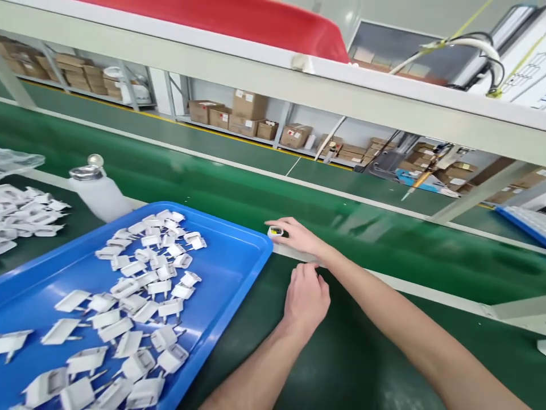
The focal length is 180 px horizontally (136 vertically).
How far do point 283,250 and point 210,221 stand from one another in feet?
0.681

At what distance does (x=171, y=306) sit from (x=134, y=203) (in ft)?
1.071

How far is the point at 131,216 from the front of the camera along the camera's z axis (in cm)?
44.8

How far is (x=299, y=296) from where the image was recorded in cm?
32.4

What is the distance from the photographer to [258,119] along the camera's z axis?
2910mm

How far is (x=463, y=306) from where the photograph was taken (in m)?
0.414

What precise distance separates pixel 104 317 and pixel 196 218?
26.8 cm

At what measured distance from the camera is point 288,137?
3.047m

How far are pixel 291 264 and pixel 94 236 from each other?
410 mm

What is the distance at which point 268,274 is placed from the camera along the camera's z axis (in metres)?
0.408

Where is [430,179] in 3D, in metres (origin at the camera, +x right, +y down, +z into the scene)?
(1.033, -0.222, 1.159)

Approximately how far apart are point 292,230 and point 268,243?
0.070 m

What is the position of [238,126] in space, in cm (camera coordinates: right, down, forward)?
(-55.6, -171.4, 308.1)

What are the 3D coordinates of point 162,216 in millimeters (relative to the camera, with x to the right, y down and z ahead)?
(-270, 40, 470)

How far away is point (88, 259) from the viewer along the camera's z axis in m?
0.374

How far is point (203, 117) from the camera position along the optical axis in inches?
122.03

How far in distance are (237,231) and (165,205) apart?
0.206 metres

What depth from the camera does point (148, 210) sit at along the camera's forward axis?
0.472 m

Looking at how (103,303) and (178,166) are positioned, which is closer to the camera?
(103,303)
